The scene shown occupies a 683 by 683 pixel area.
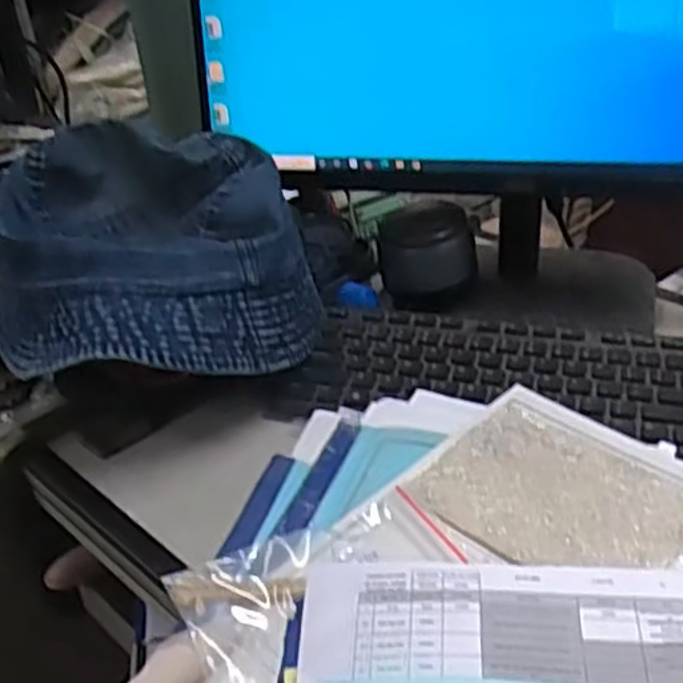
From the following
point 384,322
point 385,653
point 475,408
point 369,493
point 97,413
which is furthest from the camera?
point 384,322

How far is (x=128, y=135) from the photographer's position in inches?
24.23

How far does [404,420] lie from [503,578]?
0.536 ft

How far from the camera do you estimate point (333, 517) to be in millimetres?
443

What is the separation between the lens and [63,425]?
581 millimetres

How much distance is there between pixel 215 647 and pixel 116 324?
0.222 meters

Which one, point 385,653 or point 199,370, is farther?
point 199,370

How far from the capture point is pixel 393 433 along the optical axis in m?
0.501

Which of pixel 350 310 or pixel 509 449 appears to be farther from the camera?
pixel 350 310

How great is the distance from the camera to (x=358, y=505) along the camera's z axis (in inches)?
17.62

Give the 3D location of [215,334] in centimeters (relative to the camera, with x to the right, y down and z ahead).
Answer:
(-7.9, -0.4, 53.8)

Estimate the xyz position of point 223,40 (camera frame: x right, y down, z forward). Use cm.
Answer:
(-8.9, -22.5, 65.4)

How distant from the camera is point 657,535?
0.418 metres

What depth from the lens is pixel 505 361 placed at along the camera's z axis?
0.591m

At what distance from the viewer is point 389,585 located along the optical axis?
0.370m

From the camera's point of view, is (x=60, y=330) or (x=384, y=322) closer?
(x=60, y=330)

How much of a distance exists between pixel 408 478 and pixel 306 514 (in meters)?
0.057

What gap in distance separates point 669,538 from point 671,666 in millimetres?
96

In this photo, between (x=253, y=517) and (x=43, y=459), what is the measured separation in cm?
18.9

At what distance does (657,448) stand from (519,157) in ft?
0.785

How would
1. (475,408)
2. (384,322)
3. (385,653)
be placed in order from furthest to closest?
(384,322), (475,408), (385,653)

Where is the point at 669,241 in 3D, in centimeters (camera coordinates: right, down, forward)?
(51.8, -15.8, 135.4)

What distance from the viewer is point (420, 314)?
2.123ft
